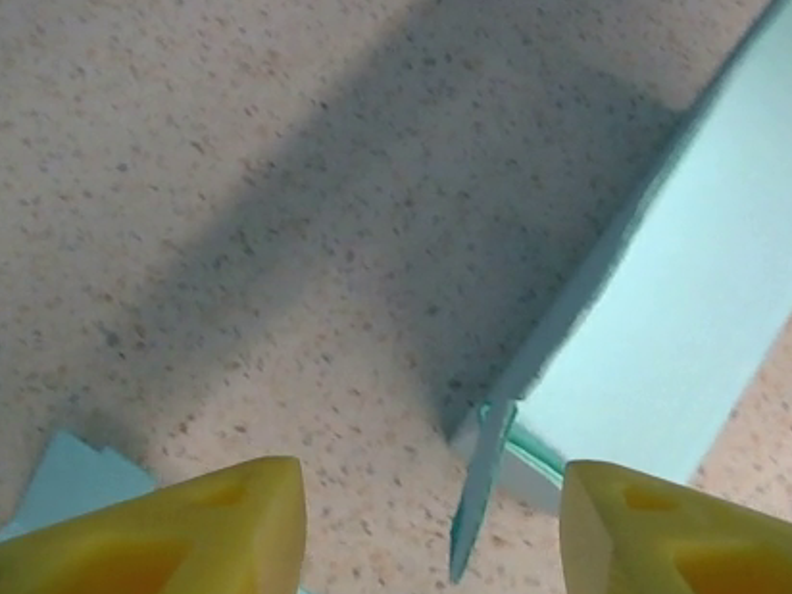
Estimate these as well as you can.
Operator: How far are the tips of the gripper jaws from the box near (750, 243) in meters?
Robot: 0.108
